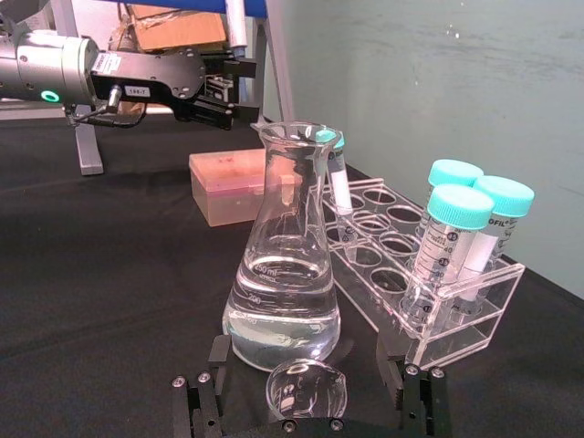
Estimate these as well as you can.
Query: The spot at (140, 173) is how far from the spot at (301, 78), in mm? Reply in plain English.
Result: The 3D distance between the spot at (301, 78) and the spot at (140, 173) comes to 976 millimetres.
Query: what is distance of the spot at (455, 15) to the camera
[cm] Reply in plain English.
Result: The range from the camera to the spot at (455, 15) is 75 centimetres.
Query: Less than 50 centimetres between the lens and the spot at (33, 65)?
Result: yes
